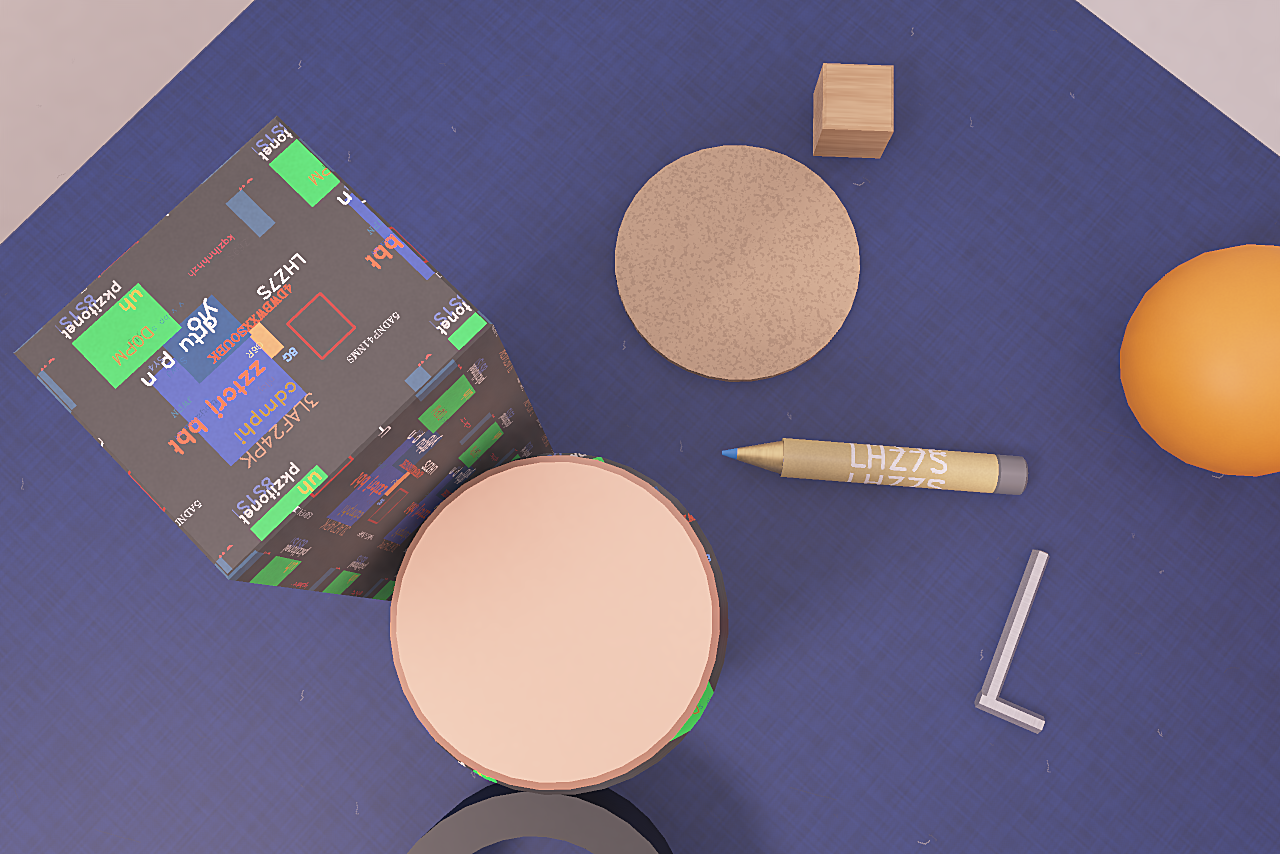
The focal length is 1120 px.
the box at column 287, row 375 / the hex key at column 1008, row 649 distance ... 0.285 meters
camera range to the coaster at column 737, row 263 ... 0.432 meters
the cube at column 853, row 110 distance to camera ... 0.419 meters
